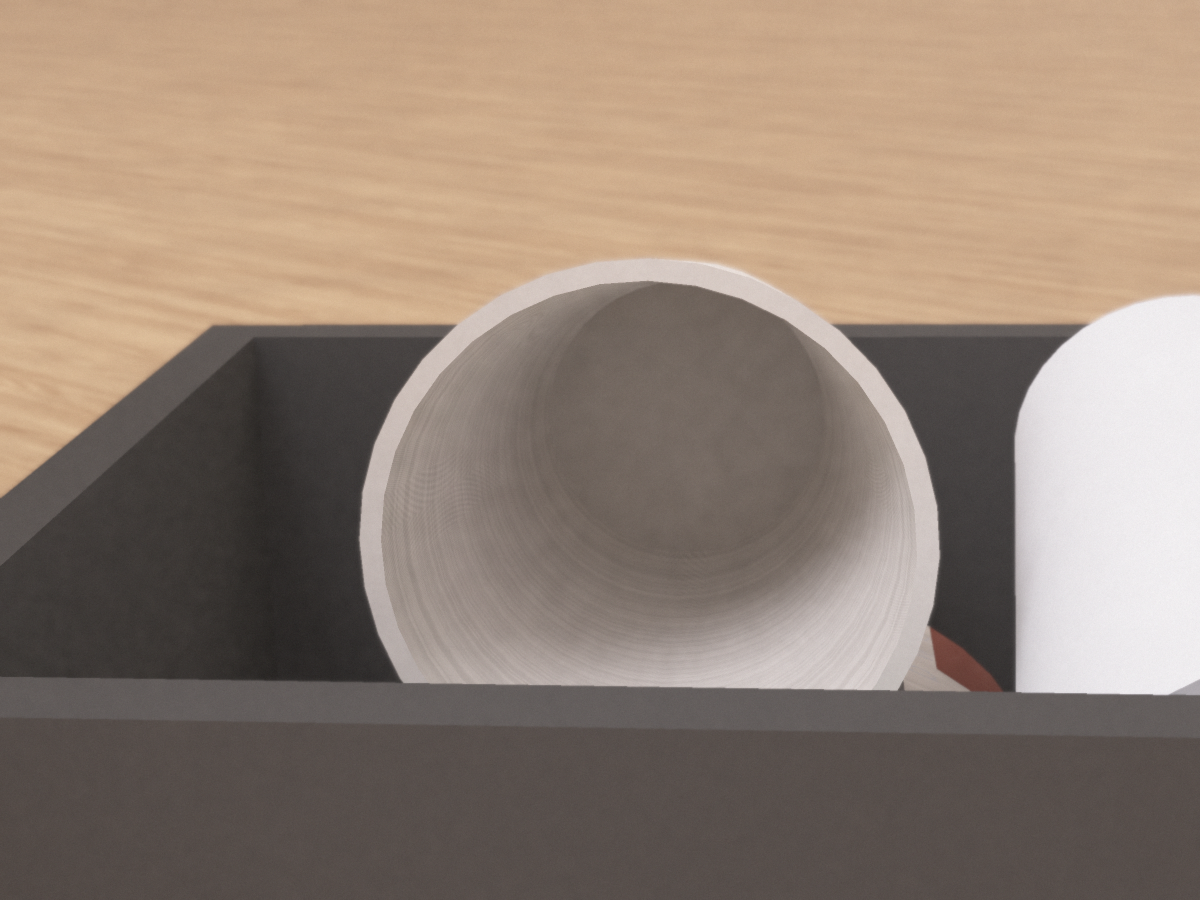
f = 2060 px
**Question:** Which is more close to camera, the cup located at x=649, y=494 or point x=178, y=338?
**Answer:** the cup located at x=649, y=494

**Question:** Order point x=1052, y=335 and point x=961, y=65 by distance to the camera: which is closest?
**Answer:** point x=1052, y=335

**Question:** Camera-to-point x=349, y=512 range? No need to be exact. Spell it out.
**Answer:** four hundred twenty-one millimetres

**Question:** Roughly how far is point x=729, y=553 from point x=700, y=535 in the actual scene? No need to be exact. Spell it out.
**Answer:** seven millimetres

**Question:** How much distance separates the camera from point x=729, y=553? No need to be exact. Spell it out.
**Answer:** three hundred sixty-eight millimetres

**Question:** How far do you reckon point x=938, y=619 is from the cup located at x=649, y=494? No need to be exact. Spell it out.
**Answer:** seventy-nine millimetres

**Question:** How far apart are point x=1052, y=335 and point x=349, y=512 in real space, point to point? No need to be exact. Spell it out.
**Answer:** one hundred forty-five millimetres

